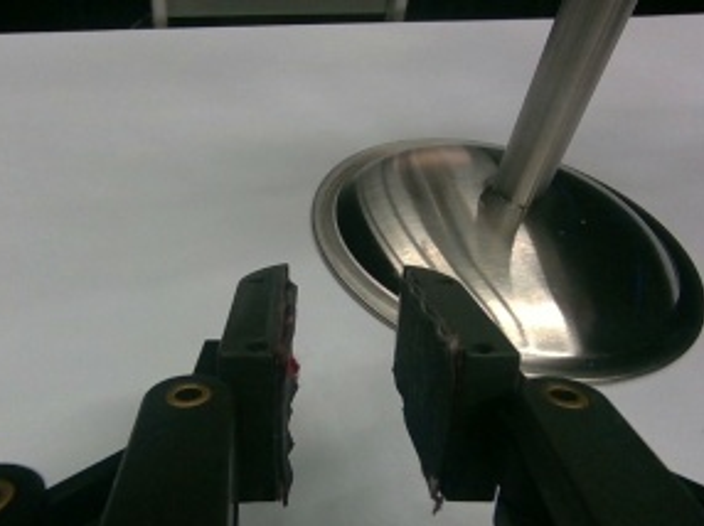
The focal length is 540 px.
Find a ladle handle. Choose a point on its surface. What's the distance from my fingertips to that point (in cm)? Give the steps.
Where the fingertips would meet: at (343, 305), depth ≈ 11.2 cm
Ladle handle: at (542, 114), depth ≈ 16.8 cm
Ahead = object depth - fingertip depth = 16.8 - 11.2 = 5.6 cm
Right of the fingertips ≈ 6.8 cm
Down from the fingertips ≈ -5.9 cm
Total distance = √(ahead² + right² + down²) = √(5.6² + 6.8² + (-5.9)²) = 10.6 cm
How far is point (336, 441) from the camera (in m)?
0.14
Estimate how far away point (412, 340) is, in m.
0.09
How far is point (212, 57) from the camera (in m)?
0.32
